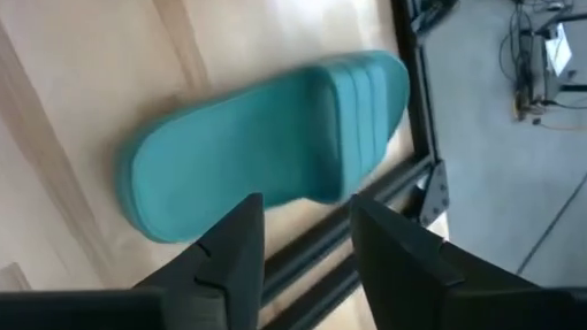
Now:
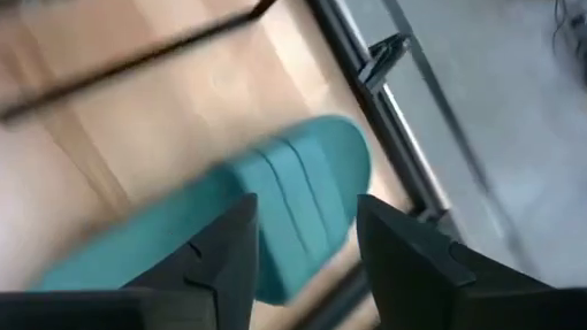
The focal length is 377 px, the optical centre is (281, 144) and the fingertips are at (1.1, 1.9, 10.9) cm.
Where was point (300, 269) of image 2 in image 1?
[354, 173]
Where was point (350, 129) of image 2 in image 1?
[401, 70]
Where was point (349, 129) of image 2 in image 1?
[400, 70]
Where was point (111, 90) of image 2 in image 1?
out of view
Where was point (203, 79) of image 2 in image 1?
out of view
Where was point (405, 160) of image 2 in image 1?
[424, 110]
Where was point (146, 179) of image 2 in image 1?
[228, 70]
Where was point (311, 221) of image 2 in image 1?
[367, 136]
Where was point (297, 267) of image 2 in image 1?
[353, 170]
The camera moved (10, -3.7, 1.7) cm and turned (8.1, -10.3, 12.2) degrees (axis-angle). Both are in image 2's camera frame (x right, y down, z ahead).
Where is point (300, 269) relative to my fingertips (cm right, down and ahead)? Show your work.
In image 1: (354, 173)
Lens distortion: small
Without the rotation = (354, 173) rotated by (-8.1, 10.3, -12.2) degrees = (440, 205)
Parallax in x = 440 - 300 = 140 px
Pixels from centre = 440 - 281 = 159 px
Depth = (focal length * move right - pixels from centre * move ahead) / parallax = (377 * 10 - 159 * 1.7) / 140 = (3770 - 270.3) / 140 = 3499.7 / 140 = 25.0 cm
Right of the camera = (x - centre x) * depth / focal length = (300 - 281) * 25.0 / 377 = 1.3 cm
Down from the camera = (y - centre y) * depth / focal length = (269 - 144) * 25.0 / 377 = 8.3 cm
Offset = (right, down, depth) - fingertips = (1.3, 8.3, 25.0) - (1.1, 1.9, 10.9) = (0.2, 6.4, 14.1) cm
Between the fingers? no
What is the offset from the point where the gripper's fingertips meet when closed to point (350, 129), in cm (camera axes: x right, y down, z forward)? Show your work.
In image 1: (401, 70)
Lens distortion: small
Without the rotation = (401, 70) rotated by (-8.1, 10.3, -12.2) degrees = (463, 88)
Parallax in x = 463 - 350 = 113 px
Pixels from centre = 463 - 281 = 182 px
Depth = (focal length * move right - pixels from centre * move ahead) / parallax = (377 * 10 - 182 * 1.7) / 113 = (3770 - 309.4) / 113 = 3460.6 / 113 = 30.6 cm
Right of the camera = (x - centre x) * depth / focal length = (350 - 281) * 30.6 / 377 = 5.6 cm
Down from the camera = (y - centre y) * depth / focal length = (129 - 144) * 30.6 / 377 = -1.2 cm
Offset = (right, down, depth) - fingertips = (5.6, -1.2, 30.6) - (1.1, 1.9, 10.9) = (4.5, -3.1, 19.7) cm
Between the fingers? no
